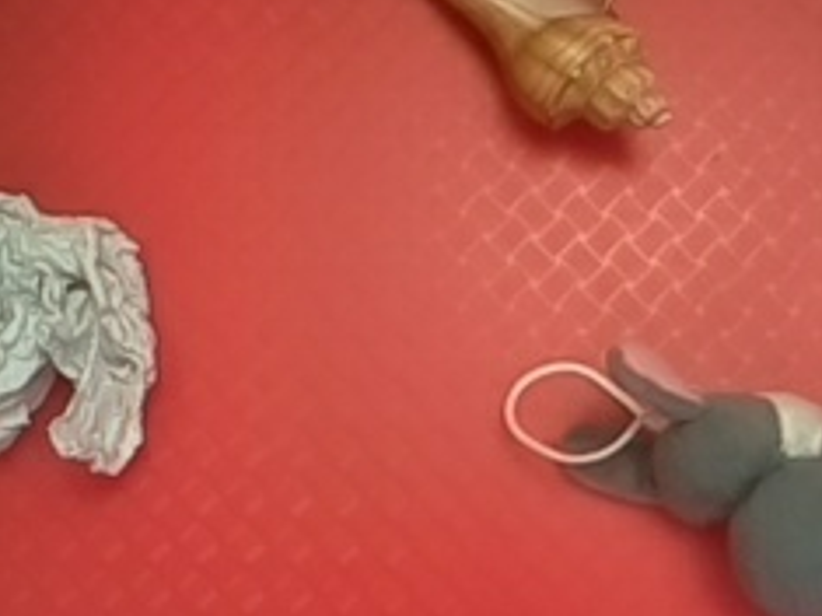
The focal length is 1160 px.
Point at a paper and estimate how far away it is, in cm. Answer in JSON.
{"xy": [50, 292], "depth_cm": 25.8}
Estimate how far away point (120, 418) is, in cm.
26.3
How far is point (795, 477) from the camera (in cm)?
24.7
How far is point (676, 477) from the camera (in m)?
0.255
